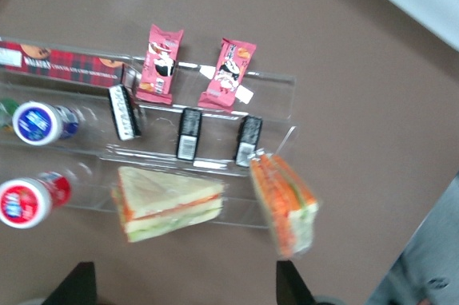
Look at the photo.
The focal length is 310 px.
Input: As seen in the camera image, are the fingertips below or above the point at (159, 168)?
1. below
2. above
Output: 1
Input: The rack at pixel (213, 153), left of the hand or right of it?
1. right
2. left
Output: 1
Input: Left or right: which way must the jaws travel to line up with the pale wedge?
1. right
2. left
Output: 2
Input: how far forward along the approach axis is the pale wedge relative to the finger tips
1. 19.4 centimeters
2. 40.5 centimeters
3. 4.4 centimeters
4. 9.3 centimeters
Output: 1
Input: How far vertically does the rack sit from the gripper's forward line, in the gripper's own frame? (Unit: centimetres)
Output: 0.8 centimeters up.
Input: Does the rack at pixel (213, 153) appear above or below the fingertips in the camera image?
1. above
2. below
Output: 1
